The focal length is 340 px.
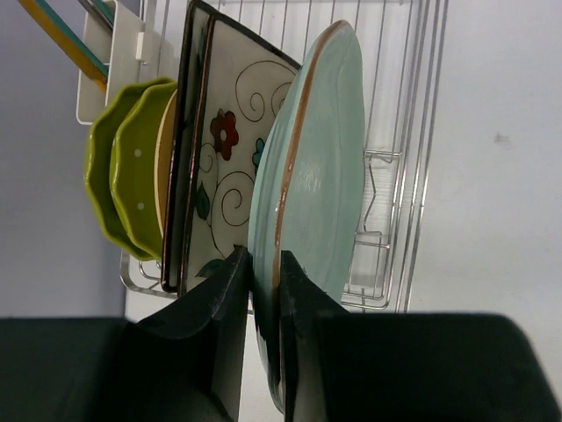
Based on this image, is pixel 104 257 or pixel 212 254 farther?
pixel 104 257

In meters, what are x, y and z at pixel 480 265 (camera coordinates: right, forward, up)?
(0.237, 0.397, -0.057)

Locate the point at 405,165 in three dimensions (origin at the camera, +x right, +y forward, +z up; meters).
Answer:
(0.155, 0.415, 0.061)

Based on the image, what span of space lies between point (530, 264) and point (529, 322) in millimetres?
66

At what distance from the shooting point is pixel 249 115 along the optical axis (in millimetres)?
290

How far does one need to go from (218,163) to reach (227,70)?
7.1cm

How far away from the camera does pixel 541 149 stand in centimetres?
38.2

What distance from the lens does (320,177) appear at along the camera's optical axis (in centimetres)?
20.3

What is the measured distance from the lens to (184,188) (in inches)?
9.54

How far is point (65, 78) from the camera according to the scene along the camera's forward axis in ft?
1.35

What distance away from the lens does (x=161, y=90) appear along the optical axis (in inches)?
12.43

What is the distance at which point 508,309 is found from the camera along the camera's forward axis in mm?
390

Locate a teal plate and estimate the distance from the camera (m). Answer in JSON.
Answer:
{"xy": [320, 176], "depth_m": 0.203}

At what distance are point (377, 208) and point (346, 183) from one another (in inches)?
8.09

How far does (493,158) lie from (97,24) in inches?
18.30

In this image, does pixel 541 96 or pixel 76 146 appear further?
pixel 76 146

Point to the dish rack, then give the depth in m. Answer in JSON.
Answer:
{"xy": [397, 132], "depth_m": 0.419}

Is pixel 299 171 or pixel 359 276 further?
pixel 359 276

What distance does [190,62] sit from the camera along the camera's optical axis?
0.779ft
